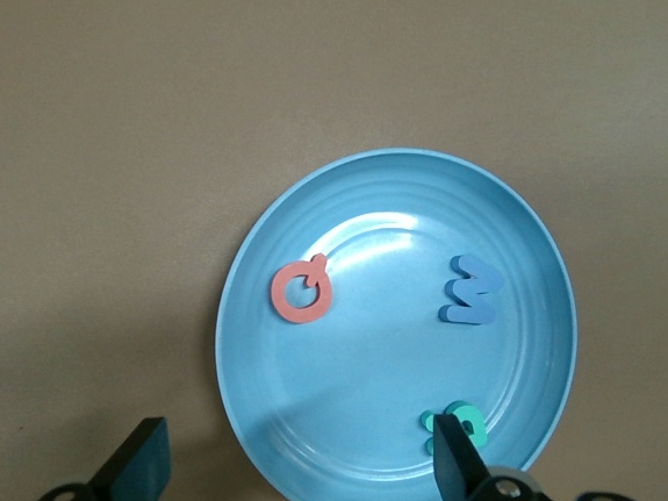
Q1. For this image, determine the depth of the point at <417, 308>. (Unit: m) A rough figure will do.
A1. It's about 0.25 meters away.

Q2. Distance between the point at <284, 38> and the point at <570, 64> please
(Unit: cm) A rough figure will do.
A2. Best guess: 18 centimeters.

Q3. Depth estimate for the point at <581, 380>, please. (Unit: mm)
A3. Maybe 279 millimeters.

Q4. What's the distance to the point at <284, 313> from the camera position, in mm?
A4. The camera is 230 millimeters from the point at <284, 313>.

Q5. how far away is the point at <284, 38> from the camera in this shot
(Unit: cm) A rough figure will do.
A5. About 25 centimeters from the camera.

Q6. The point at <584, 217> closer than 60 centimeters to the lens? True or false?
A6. True.

